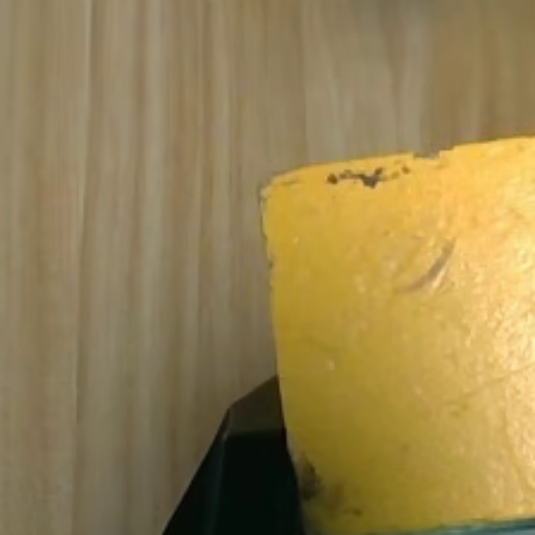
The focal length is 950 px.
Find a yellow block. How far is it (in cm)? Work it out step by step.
Position in the image: (478, 357)
Endpoints: (453, 149), (503, 521)
Size in the image = sqrt((503 - 453)^2 + (521 - 149)^2) = 375 px
Physical size ≈ 4.2 cm
Depth = focal length * physical size / size in the image = 950 * 4.2 / 375 = 10.6 cm
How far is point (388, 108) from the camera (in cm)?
24.7
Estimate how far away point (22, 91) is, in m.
0.253
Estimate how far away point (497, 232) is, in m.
0.105
